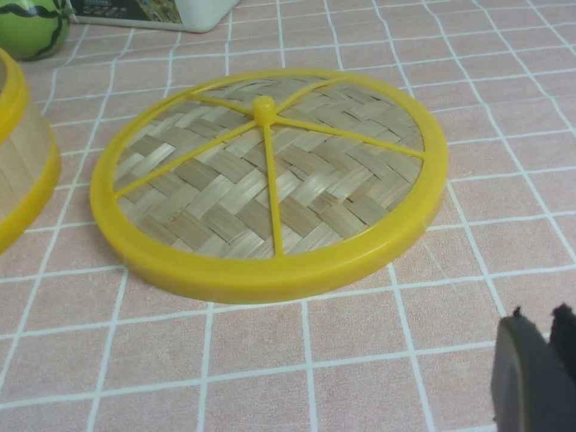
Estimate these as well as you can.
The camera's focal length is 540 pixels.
the spot at 36,407 depth (from camera): 264 mm
estimated depth of the spot at 384,336: 268 mm
more distant: the spot at 307,409 or the spot at 160,23: the spot at 160,23
camera-nearest of the spot at 368,49 and the spot at 441,173: the spot at 441,173
the spot at 100,238 distance to camera: 346 mm
Euclidean distance the spot at 384,336 to the spot at 160,23: 414 mm
